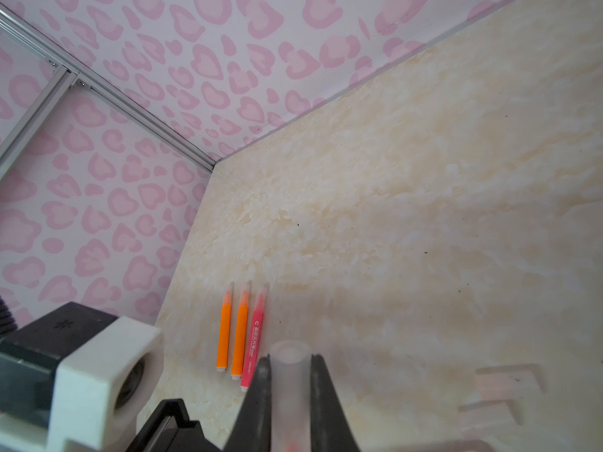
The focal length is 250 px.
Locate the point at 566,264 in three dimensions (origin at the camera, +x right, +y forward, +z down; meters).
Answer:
(0.199, 0.202, 0.027)

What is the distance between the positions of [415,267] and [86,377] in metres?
0.27

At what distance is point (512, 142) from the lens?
0.26 meters

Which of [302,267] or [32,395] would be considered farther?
[302,267]

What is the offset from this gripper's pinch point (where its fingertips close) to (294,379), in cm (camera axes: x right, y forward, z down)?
(0.4, -0.7, -0.1)

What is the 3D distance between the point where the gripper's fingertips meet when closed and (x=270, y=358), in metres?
0.009

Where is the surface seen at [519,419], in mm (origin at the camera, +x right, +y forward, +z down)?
(151, 184, 126)

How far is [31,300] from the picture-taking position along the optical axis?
1.693 ft

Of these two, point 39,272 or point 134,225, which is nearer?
point 39,272

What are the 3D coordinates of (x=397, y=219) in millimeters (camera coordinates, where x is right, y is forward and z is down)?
(113, 306, -7)

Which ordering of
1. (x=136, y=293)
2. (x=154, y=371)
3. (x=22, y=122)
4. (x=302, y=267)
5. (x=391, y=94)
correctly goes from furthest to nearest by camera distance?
(x=136, y=293) → (x=22, y=122) → (x=391, y=94) → (x=302, y=267) → (x=154, y=371)

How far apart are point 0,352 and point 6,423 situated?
27mm

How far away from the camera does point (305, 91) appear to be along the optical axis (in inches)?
21.45

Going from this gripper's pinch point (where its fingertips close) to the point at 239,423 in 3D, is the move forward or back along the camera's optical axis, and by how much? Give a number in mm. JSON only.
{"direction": "back", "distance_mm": 30}

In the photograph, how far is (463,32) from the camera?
1.181 ft

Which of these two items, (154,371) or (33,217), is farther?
(33,217)

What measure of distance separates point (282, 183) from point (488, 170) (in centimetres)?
32.4

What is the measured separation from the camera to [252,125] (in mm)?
662

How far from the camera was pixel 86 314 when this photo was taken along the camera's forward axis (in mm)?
101

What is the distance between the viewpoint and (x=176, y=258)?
0.76 metres

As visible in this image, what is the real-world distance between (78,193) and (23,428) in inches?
27.23

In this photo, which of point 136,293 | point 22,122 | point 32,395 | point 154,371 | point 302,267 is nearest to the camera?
point 32,395

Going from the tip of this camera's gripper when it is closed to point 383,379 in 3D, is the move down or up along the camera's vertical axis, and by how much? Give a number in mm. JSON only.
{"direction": "down", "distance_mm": 87}

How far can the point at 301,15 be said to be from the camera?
42.4 centimetres

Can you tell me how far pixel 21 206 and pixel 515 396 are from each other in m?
0.84

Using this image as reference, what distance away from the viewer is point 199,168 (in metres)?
0.83

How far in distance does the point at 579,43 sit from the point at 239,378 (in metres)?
0.52
